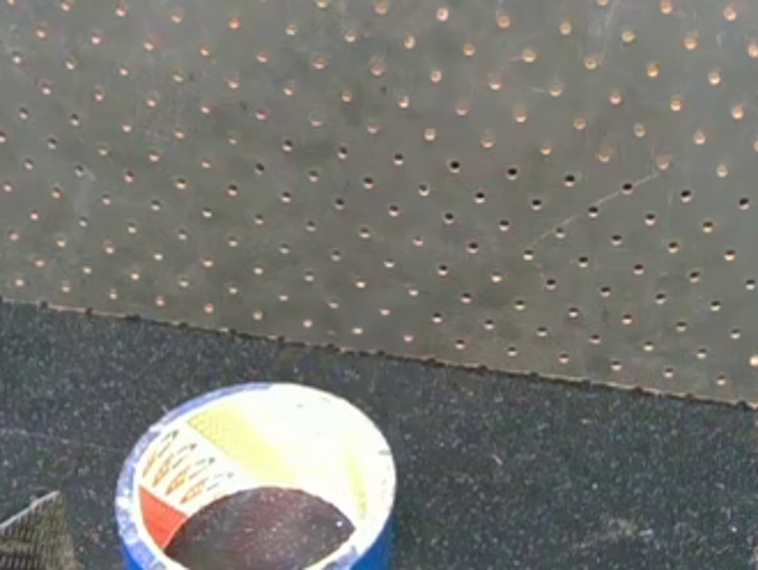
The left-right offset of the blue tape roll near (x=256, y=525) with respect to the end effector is 6.6 centimetres left.
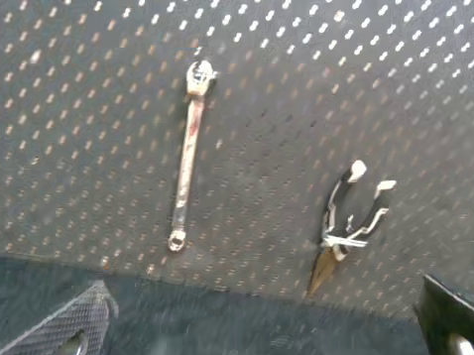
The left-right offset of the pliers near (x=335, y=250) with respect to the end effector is 7.2 centimetres right.
